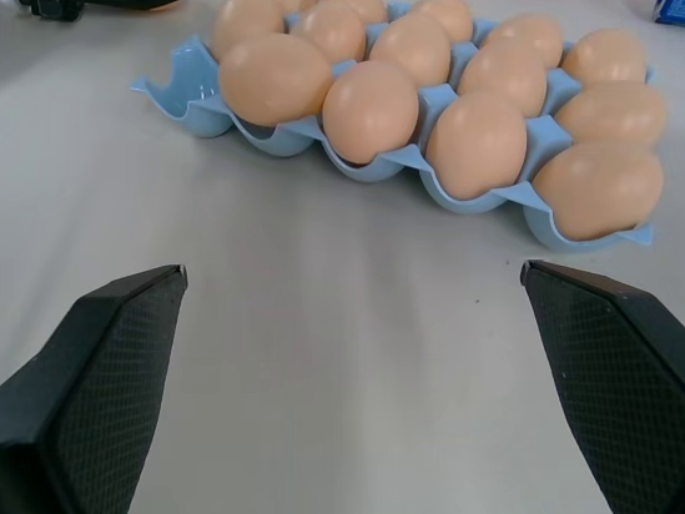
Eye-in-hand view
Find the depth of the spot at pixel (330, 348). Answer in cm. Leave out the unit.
17.7

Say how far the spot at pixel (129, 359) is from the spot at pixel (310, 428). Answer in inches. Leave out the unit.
3.8

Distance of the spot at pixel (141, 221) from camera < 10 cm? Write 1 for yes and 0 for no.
0

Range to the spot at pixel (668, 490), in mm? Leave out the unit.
63

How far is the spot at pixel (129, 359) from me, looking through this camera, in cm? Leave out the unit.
7.3

